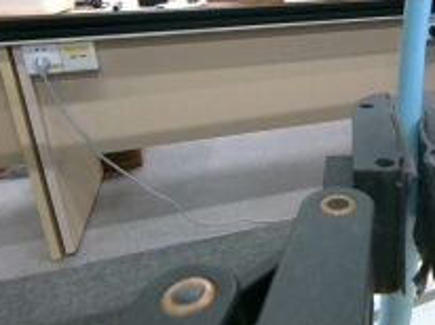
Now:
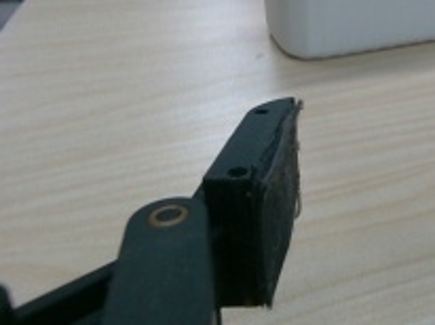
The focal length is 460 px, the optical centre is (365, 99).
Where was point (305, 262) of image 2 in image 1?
out of view
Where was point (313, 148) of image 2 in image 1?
out of view
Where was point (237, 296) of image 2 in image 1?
on the gripper
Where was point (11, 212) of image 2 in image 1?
out of view
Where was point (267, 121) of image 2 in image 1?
on the gripper
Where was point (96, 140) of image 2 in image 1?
out of view
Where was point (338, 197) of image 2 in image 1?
out of view
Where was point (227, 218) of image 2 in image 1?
on the gripper
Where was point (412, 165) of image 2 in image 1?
out of view
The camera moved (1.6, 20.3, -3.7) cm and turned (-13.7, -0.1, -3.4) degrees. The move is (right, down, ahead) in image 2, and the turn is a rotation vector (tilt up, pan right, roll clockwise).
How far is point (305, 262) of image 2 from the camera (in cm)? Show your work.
Same point in image 1: out of view, so can't triangulate
Depth by eye ≈ 15.2 cm
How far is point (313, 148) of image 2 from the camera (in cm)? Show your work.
Same point in image 1: out of view, so can't triangulate
Depth by eye ≈ 20.2 cm
